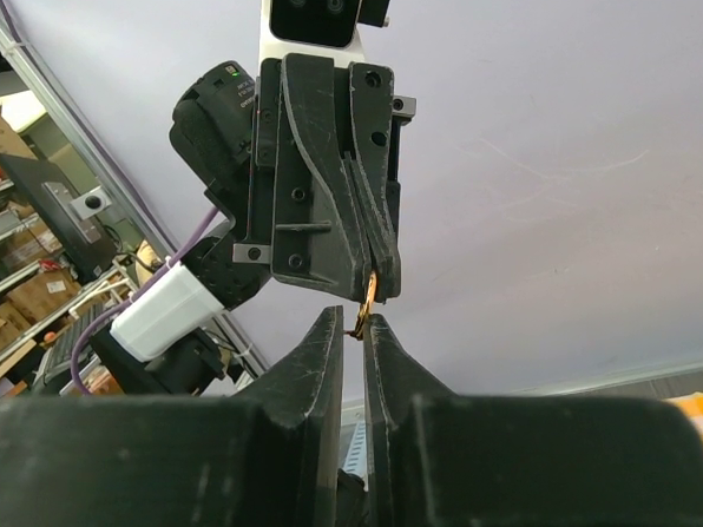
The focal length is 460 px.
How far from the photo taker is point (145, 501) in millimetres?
30

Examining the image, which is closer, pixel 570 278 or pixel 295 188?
pixel 295 188

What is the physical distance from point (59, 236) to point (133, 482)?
2.520 ft

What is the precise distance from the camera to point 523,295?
70.1cm

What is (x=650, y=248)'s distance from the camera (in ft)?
2.001

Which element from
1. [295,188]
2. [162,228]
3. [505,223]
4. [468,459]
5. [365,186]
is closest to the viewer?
[468,459]

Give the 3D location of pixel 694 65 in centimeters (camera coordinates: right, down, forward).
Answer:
(37.6, -21.8, 49.5)

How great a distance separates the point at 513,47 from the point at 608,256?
311 millimetres

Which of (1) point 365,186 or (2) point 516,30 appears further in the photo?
(2) point 516,30

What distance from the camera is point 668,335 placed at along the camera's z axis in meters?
0.669

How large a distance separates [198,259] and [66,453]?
0.359m

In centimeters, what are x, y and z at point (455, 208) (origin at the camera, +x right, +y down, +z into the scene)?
(14.9, -7.9, 65.7)

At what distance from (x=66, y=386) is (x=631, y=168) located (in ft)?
2.426

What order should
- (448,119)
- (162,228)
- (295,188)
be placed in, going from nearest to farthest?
(295,188) → (448,119) → (162,228)

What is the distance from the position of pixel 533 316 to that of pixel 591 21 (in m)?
0.411

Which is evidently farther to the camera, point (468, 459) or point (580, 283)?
point (580, 283)

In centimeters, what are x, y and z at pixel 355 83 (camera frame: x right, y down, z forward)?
(0.2, -8.0, 20.4)

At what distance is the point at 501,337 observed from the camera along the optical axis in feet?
2.470

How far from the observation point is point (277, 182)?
0.207m

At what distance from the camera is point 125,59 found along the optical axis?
681mm

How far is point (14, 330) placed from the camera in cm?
305.7

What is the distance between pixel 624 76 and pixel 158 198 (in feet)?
2.333

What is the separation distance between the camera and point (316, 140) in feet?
0.618
